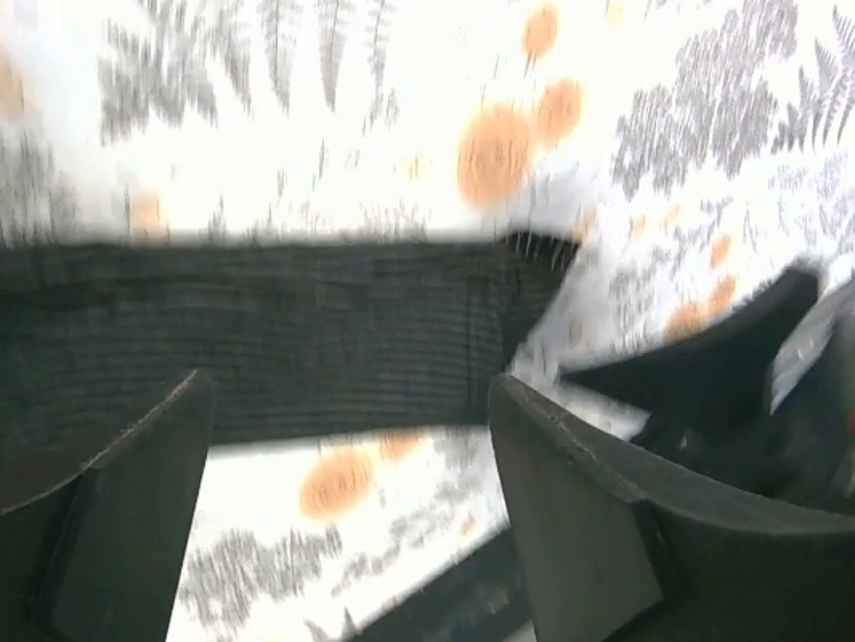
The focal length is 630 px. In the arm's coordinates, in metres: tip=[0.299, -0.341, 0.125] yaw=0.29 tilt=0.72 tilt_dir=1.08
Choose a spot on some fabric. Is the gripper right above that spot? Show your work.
Fabric: pixel (650, 89)
Spot straight below the gripper: (211, 275)
Offset right in the picture ≈ 0.233 m
Offset up in the picture ≈ 0.059 m
Picture right, in the arm's axes = (cos(yaw), sin(yaw)) = (cos(0.29), sin(0.29)) = (0.958, 0.286)
Picture up, in the arm's axes = (-sin(yaw), cos(yaw)) = (-0.286, 0.958)
Move = offset right × picture right + offset up × picture up = 0.233 × (0.958, 0.286) + 0.059 × (-0.286, 0.958) = (0.206, 0.123) m
Goal = tip + move = (0.299, -0.341) + (0.206, 0.123) = (0.505, -0.218) m
Distance to move = √(0.206² + 0.123²) = 0.240 m
Lined up (within 0.02 m)? 0.240 ≥ 0.02, so no
